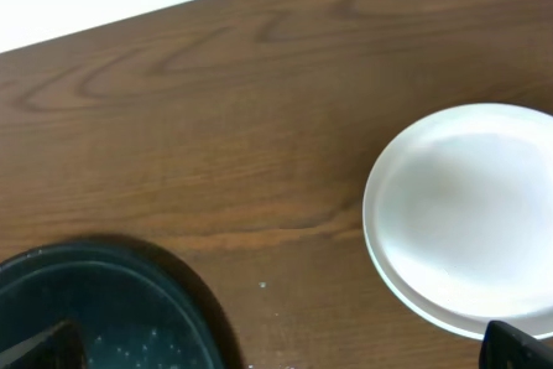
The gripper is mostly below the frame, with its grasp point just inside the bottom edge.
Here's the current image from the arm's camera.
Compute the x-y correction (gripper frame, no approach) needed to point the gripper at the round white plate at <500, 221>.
0.18 m right; 0.07 m down
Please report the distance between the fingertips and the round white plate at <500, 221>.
around 0.29 m
